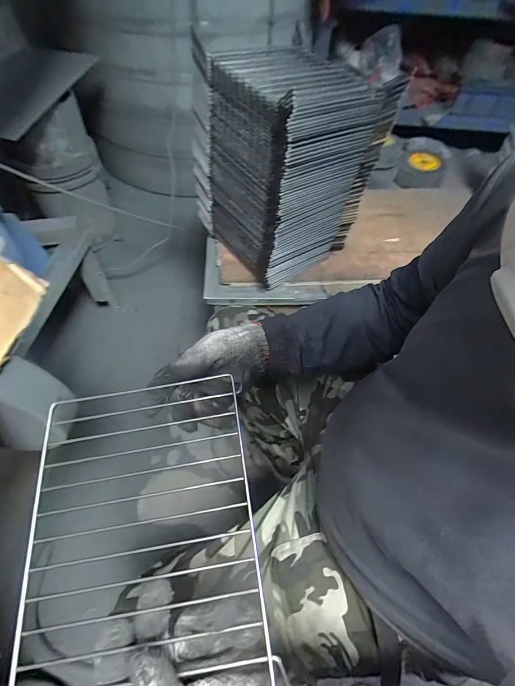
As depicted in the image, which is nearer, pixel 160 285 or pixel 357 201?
pixel 357 201

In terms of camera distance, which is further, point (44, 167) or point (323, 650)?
point (44, 167)

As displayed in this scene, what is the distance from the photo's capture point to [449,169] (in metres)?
1.032

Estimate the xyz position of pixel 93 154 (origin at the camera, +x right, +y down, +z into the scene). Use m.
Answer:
(-0.613, -0.703, 1.260)

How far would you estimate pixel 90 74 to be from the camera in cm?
109.5

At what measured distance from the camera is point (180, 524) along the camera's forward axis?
2.846 feet

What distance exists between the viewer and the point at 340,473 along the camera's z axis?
0.371 m

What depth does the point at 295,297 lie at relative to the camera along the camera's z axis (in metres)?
0.764

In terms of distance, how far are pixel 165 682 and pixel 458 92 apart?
275.3 centimetres

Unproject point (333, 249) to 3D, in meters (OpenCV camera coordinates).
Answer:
(0.177, -0.219, 0.787)

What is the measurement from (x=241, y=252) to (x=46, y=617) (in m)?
0.934

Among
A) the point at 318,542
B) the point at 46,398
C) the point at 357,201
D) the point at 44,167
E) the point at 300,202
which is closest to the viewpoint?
the point at 46,398

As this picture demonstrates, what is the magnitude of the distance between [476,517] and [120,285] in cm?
133.5

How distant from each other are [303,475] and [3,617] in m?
0.758

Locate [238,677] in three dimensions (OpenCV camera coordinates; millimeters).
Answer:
(-14, 241, 243)

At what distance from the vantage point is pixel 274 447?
781mm

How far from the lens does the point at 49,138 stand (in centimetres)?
109.8

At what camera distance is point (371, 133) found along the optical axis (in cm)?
57.3

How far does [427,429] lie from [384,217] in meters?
0.835

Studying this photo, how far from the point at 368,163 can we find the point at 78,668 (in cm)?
115.4

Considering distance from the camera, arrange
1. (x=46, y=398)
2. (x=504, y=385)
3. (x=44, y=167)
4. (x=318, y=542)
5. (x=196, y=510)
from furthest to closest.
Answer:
(x=44, y=167), (x=196, y=510), (x=318, y=542), (x=46, y=398), (x=504, y=385)

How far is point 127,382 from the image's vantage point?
4.424 ft

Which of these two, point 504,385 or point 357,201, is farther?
point 357,201
